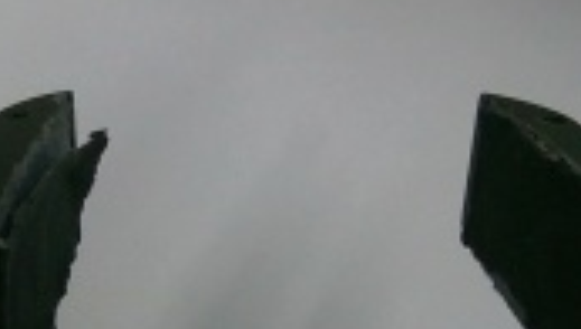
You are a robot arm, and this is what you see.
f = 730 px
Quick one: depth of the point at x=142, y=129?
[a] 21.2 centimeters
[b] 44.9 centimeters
[a]
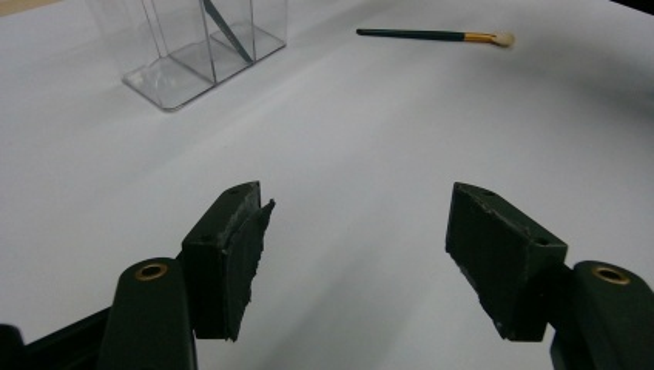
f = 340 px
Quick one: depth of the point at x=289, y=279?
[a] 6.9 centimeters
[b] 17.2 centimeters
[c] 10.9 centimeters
[b]
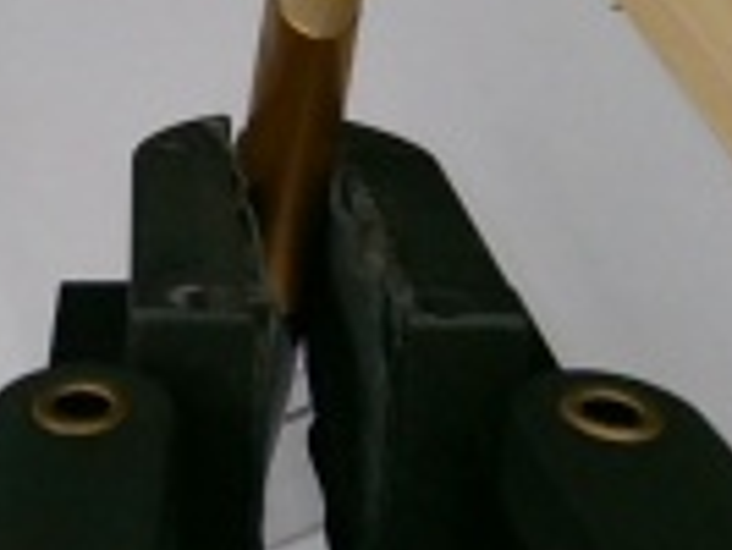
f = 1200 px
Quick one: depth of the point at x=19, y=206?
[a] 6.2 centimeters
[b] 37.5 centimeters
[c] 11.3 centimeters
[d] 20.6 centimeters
[b]
